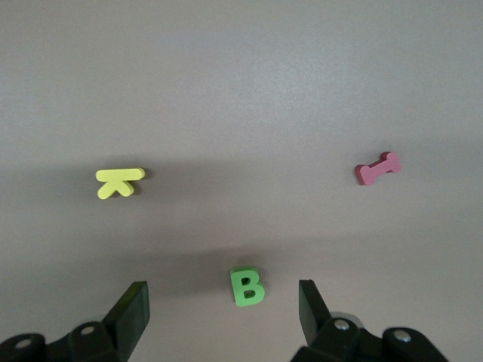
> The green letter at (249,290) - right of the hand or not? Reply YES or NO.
YES
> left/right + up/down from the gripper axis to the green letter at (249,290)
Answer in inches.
0.7 inches right / 1.5 inches down.
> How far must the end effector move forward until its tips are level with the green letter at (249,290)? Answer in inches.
2.9 inches forward.
